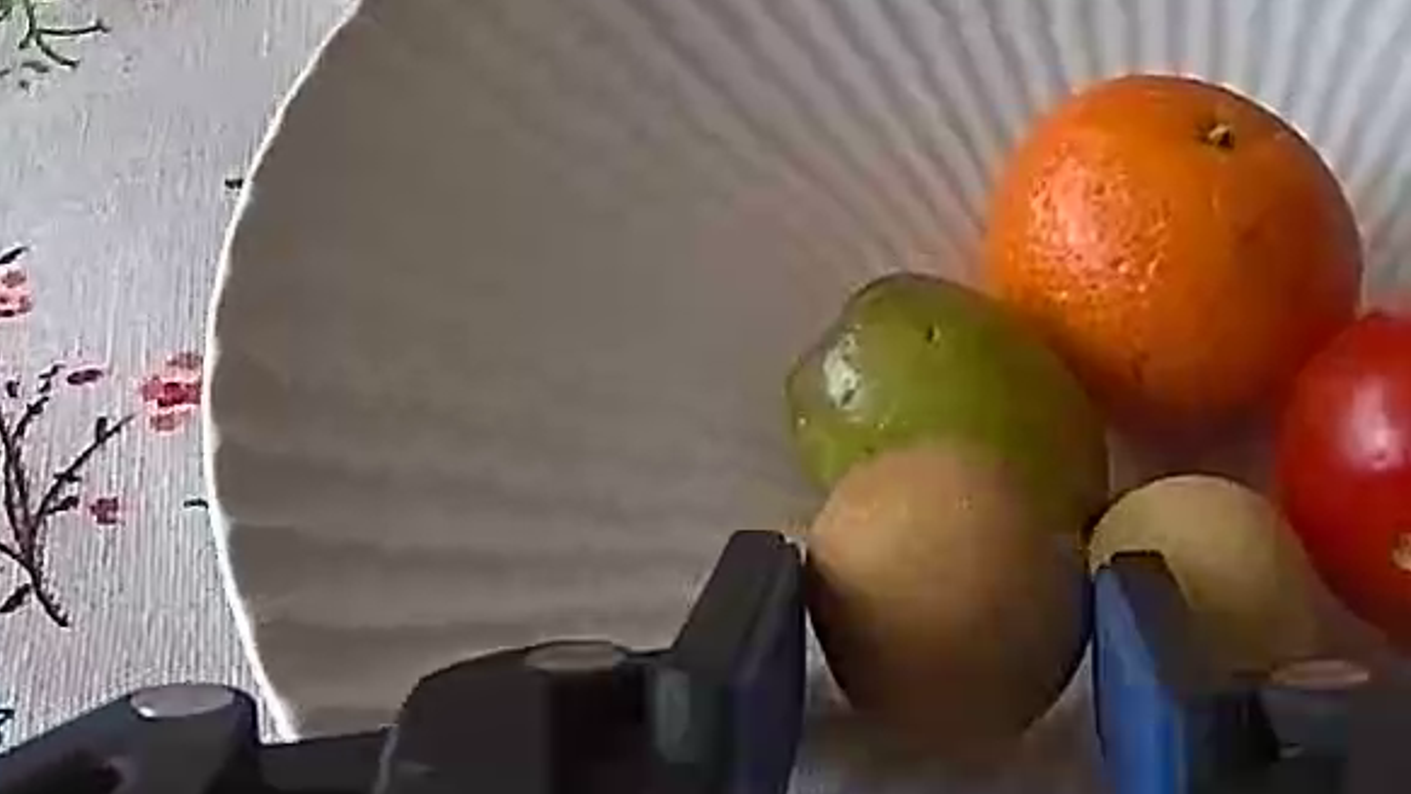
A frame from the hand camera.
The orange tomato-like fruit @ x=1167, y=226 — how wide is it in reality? ~1.6 inches.
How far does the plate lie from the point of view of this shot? ~8.9 inches.
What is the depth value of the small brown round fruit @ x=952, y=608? ~5.8 inches.
